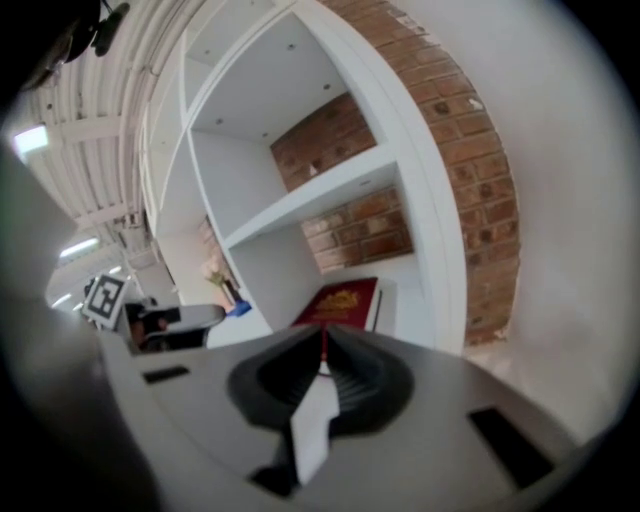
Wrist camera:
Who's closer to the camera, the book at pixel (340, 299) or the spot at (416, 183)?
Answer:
spot at (416, 183)
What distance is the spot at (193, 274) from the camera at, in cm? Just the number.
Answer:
69.8
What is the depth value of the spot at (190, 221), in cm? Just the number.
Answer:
61.2
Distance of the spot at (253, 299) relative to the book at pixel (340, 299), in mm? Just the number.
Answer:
177
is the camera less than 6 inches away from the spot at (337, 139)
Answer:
no
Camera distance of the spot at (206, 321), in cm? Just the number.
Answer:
13.1
